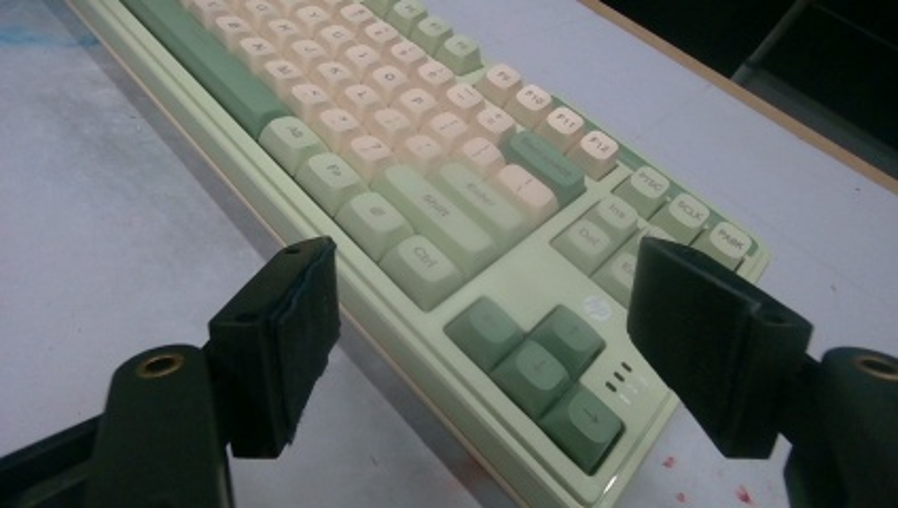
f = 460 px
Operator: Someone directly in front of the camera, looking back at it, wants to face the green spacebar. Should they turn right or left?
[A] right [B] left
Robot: A
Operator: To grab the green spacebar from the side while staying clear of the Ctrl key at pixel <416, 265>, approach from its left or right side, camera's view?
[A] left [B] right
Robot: A
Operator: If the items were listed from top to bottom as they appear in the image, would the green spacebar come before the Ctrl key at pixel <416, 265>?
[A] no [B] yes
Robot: B
